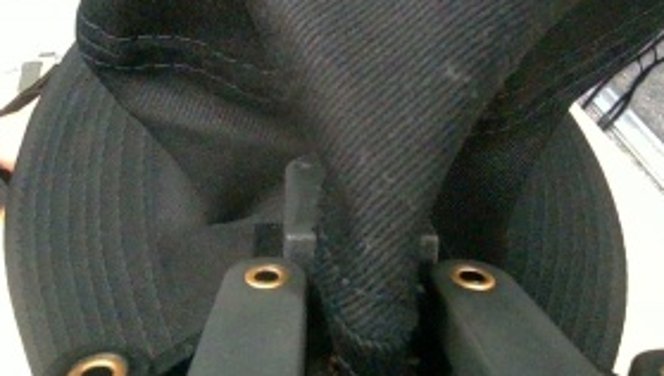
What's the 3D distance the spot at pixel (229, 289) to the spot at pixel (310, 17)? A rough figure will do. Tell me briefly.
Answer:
roughly 4 cm
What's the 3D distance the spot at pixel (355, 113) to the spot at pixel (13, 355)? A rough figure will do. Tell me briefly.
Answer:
roughly 43 cm
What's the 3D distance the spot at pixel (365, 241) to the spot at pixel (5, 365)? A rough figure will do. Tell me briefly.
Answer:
roughly 43 cm
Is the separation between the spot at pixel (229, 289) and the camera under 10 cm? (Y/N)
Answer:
Y
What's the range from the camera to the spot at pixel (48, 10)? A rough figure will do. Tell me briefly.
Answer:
120 cm.
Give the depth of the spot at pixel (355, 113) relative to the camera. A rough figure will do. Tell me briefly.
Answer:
Roughly 7 cm from the viewpoint.
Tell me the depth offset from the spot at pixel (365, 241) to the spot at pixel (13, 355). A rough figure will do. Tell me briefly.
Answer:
It's 32 cm farther away.
